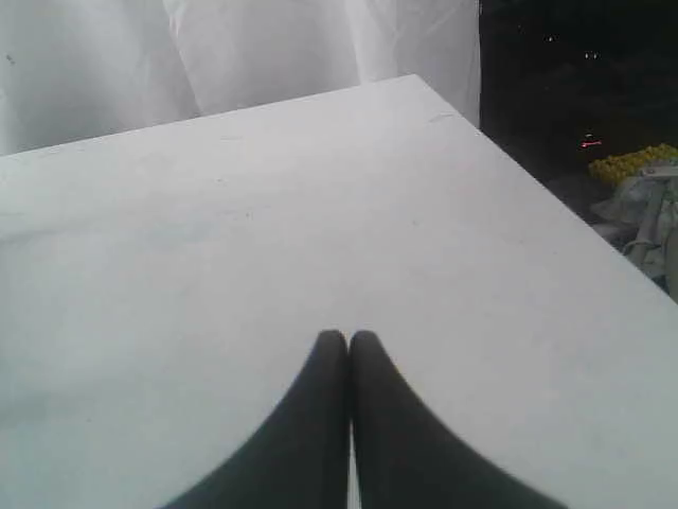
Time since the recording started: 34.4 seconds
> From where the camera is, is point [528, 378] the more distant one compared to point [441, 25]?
No
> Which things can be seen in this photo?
There is a bare tabletop, translucent sheeting behind it, dark gripper fingers at the bottom, and a bumpy item among some clutter on the right.
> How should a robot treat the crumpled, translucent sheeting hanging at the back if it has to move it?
It should grip the sheeting lightly and move it slowly so that it doesn't snag or tear.
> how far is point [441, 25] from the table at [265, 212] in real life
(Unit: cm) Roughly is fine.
41
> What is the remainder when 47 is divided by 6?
The remainder is 5
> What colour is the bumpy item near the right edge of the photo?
The bumpy item is yellow.
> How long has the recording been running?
It has been running for 34.4 seconds.
